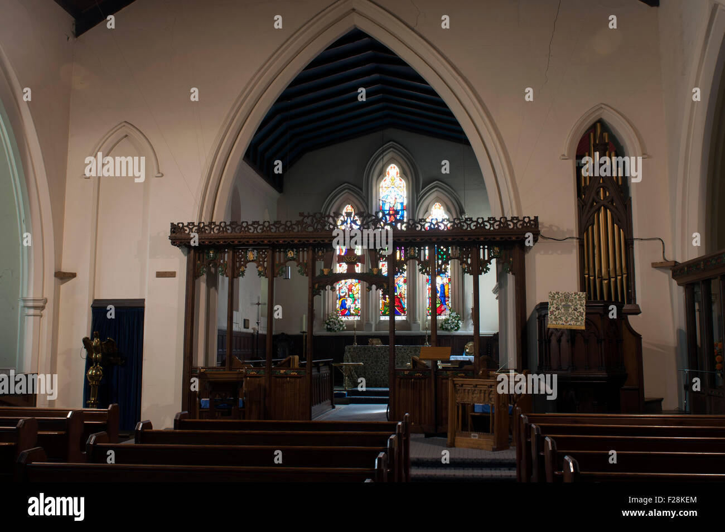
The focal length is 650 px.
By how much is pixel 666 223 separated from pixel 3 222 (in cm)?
880

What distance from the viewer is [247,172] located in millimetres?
13461

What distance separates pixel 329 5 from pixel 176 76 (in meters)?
2.32

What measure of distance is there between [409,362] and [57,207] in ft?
23.6

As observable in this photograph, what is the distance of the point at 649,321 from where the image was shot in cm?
784

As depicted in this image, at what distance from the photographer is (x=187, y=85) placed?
9.02m

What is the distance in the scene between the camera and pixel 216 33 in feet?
29.9

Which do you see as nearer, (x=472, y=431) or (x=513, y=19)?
(x=472, y=431)

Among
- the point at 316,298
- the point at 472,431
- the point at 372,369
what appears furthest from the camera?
the point at 316,298

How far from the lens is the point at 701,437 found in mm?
3791

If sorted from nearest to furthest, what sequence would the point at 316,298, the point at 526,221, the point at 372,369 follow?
the point at 526,221
the point at 372,369
the point at 316,298

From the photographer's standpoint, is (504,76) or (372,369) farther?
(372,369)

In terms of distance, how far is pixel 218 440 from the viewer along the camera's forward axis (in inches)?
156

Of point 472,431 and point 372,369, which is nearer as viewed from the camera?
point 472,431

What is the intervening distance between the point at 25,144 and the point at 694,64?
803 cm

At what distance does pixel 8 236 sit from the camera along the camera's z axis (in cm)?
912

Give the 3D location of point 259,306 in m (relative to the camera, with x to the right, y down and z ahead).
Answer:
(-2.31, 0.91, 14.66)

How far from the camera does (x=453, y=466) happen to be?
595cm

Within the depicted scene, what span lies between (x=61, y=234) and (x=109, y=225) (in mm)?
644

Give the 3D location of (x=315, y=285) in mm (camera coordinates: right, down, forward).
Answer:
(-592, 249, 8219)

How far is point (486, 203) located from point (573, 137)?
6833mm

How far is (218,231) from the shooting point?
817cm

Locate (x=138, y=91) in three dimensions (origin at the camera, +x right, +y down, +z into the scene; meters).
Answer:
(-3.09, -2.41, 9.04)
